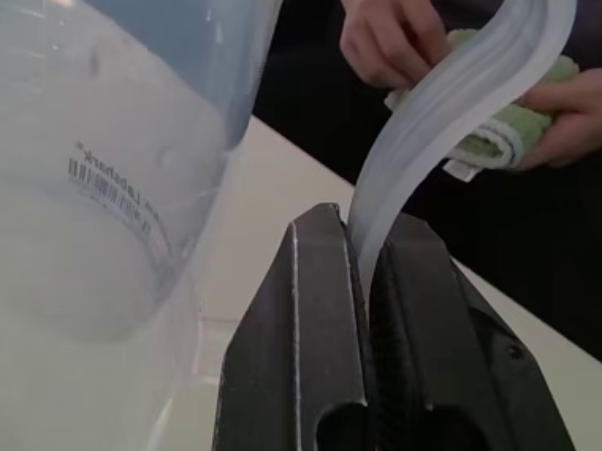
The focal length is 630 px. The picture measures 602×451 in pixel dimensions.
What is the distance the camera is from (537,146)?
0.55m

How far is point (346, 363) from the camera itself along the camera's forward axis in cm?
6.4

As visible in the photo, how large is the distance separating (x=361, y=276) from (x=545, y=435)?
26mm

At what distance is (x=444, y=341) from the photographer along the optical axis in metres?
0.07

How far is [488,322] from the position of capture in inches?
2.77

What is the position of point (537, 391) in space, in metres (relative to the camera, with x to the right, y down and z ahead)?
(0.023, 0.016, 0.066)

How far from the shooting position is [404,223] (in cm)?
7.9

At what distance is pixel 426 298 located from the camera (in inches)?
2.80

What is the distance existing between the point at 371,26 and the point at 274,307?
1.620 feet

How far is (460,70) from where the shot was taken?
3.02 inches

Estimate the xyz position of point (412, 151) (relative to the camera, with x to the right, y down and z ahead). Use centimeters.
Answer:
(1.4, -0.9, 7.8)

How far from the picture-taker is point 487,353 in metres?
0.07

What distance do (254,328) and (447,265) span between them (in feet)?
0.08

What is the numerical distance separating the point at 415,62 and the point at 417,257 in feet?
1.53

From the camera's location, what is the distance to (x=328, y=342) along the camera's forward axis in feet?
0.21

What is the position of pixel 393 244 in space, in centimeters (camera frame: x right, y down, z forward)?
(1.1, 0.2, 7.7)

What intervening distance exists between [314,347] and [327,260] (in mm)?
13

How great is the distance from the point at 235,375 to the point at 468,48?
0.156 feet
